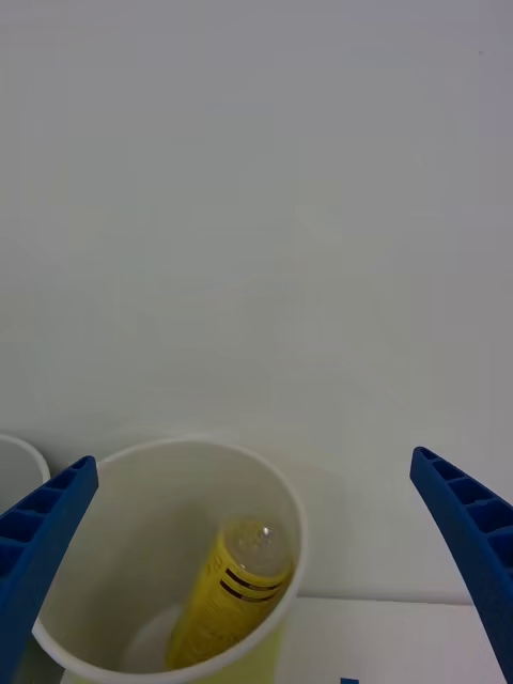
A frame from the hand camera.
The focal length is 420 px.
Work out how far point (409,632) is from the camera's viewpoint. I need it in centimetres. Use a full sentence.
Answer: Relative to the camera, point (409,632) sits at a depth of 46.4 centimeters.
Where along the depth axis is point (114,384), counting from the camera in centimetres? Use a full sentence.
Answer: Point (114,384) lies at roughly 38.1 centimeters from the camera.
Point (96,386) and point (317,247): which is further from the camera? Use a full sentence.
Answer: Depth comparison of point (96,386) and point (317,247): the farther is point (96,386).
